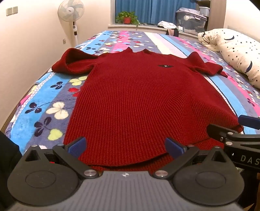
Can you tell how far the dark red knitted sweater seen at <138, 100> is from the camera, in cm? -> The dark red knitted sweater seen at <138, 100> sits about 31.4 centimetres away.
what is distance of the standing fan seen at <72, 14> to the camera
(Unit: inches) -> About 52.7 inches.
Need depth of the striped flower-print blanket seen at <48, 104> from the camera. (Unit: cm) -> 31.1 centimetres or so.
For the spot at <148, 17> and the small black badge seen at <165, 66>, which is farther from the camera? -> It's the spot at <148, 17>.
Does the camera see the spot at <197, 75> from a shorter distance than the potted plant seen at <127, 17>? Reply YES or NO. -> YES
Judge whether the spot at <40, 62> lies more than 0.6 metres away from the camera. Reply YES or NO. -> YES
